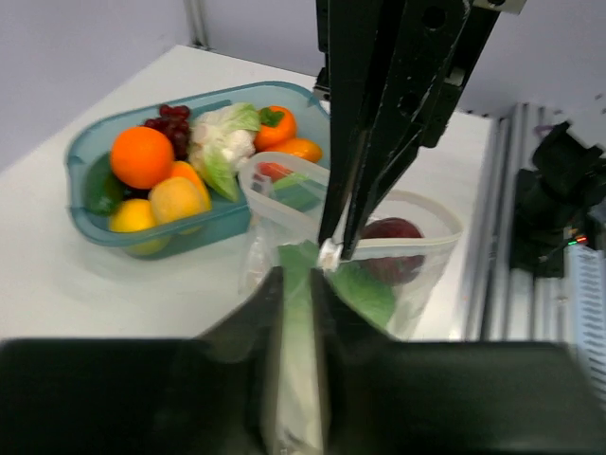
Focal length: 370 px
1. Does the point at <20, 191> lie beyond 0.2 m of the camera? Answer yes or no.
Yes
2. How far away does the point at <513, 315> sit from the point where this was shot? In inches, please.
The point at <513, 315> sits about 17.3 in away.
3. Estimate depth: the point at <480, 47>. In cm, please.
About 15.9 cm.
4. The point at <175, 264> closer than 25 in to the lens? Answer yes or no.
Yes
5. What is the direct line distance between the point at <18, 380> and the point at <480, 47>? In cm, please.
Around 18.7 cm.
